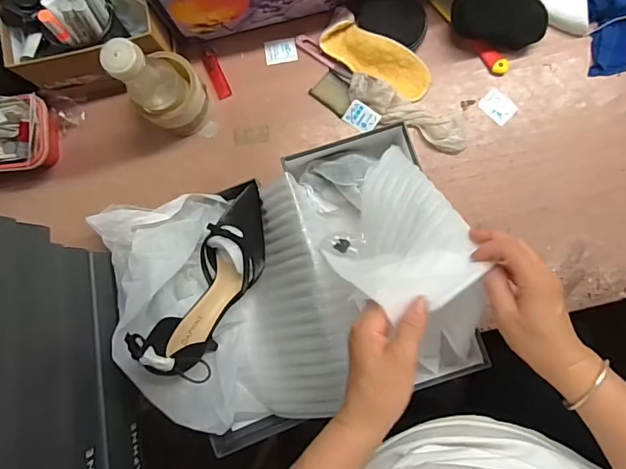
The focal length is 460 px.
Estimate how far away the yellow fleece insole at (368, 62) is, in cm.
63.7
